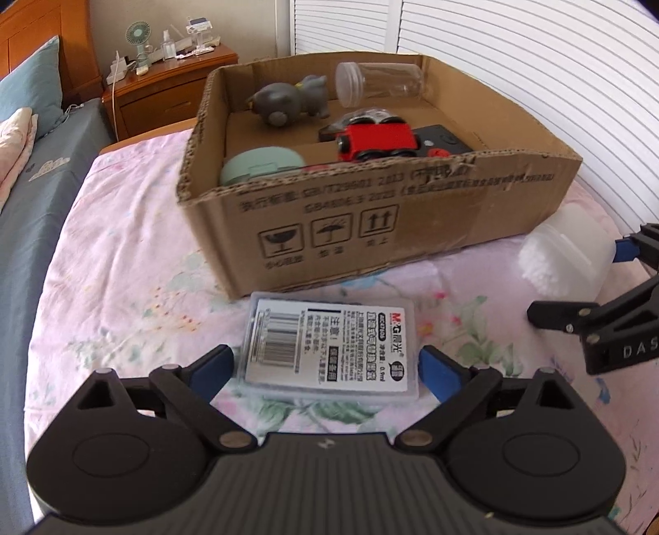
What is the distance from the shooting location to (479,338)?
16.0 cm

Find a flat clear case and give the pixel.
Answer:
(330, 342)

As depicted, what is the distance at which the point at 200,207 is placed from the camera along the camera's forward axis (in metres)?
0.112

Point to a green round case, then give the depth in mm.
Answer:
(260,165), 186 mm

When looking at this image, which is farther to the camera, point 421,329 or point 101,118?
point 101,118

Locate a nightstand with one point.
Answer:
(165, 87)

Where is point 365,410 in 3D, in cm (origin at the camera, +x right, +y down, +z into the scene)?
(1.9, 6.5, 13.8)

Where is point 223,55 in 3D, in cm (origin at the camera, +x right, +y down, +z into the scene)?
(-34.2, -72.6, 77.1)

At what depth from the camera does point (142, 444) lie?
5.0 cm

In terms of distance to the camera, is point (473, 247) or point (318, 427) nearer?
point (318, 427)

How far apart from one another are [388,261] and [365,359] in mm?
63

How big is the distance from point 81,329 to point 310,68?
325 mm

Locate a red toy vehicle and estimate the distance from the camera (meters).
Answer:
(375, 142), 0.170 meters

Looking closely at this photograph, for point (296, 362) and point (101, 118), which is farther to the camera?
point (101, 118)

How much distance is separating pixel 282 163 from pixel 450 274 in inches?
5.08

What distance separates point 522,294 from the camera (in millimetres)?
177

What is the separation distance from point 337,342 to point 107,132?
1053 millimetres

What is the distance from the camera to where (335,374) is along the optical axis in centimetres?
14.0

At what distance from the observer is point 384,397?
5.44 inches

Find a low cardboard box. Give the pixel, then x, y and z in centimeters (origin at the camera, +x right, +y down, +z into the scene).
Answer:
(412, 214), at (4.4, -3.2, 15.1)

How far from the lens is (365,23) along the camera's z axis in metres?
0.648

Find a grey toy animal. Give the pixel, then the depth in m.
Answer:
(288, 103), 0.237 m

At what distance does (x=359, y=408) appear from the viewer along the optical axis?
139 millimetres
